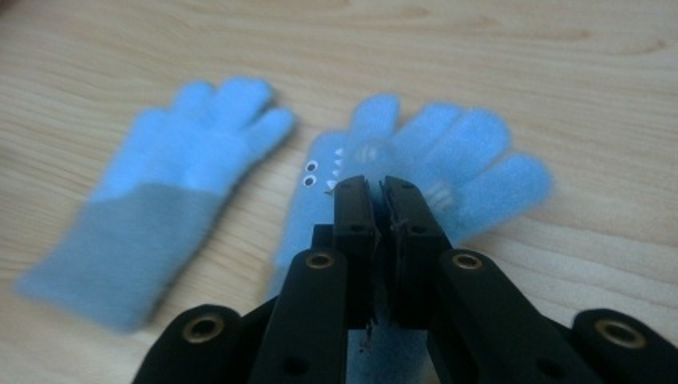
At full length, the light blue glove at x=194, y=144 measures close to 5 inches.
